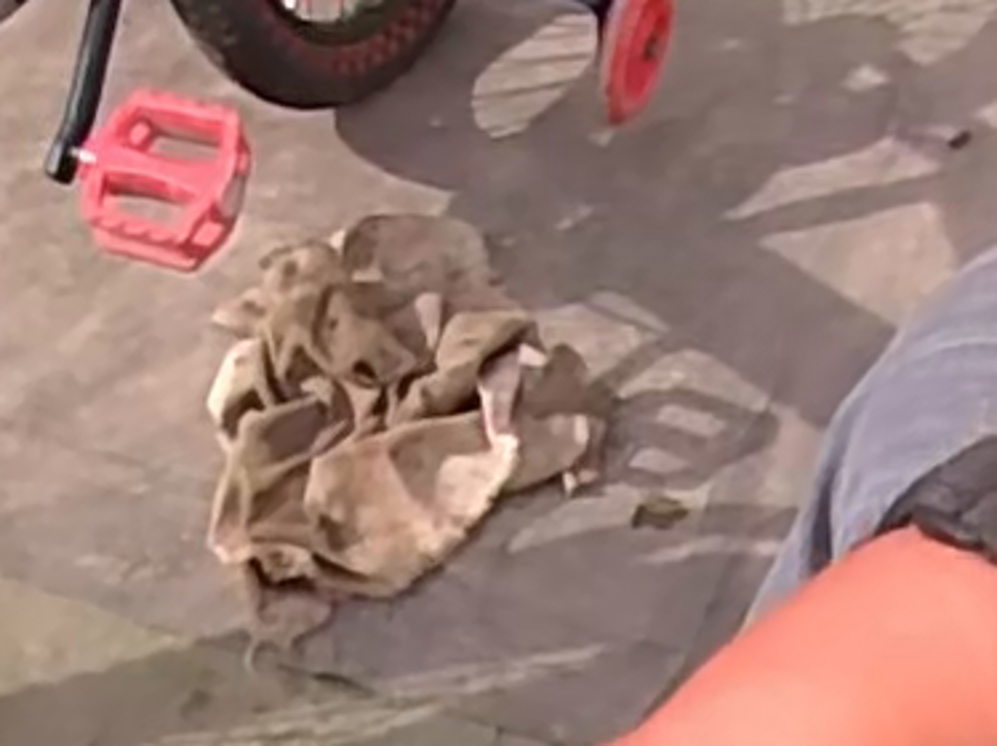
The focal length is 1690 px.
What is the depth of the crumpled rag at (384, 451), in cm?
102.2
